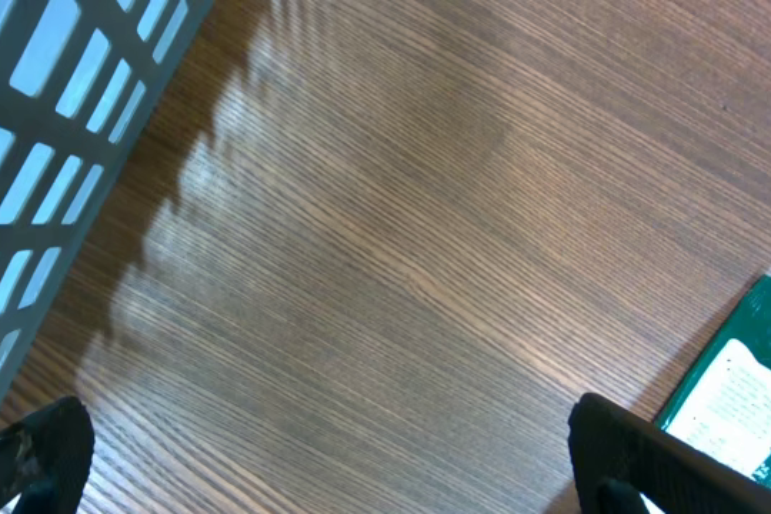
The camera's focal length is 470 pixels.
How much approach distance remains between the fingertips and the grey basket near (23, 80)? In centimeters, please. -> 6.9
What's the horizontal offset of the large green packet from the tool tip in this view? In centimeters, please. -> right: 22.3
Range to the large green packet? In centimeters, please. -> 24.1
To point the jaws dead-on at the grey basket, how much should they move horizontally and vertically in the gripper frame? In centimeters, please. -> left: 8.8 / up: 6.0
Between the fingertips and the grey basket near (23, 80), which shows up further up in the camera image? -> the grey basket near (23, 80)
